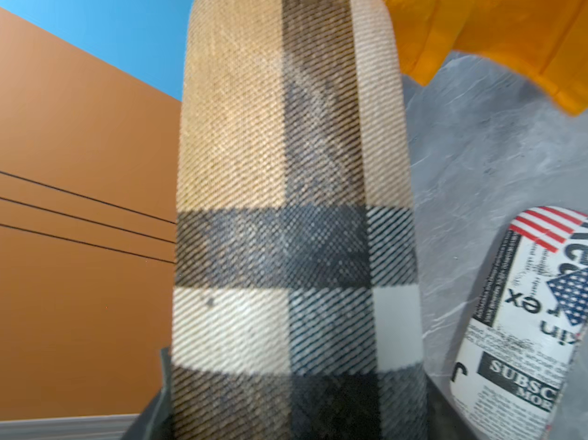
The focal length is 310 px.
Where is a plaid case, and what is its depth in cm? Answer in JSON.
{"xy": [299, 379], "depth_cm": 5.9}
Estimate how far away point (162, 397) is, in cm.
8.5
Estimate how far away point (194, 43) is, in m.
0.081
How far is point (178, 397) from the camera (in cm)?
6.5
